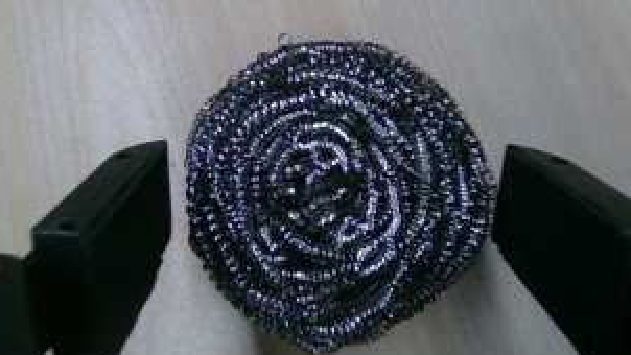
From the image, the width of the round steel-wool scourer seen at (337, 197) is estimated at 5.7 cm.
From where the picture was taken, the round steel-wool scourer seen at (337, 197) is about 8.0 cm away.
